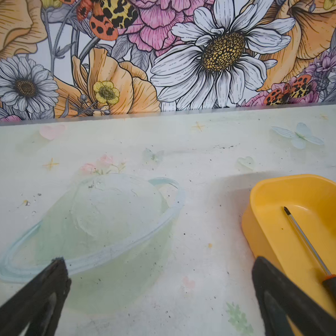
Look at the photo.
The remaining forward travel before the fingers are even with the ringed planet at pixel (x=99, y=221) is 163 mm.
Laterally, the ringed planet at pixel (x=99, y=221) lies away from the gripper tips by 93 mm left.
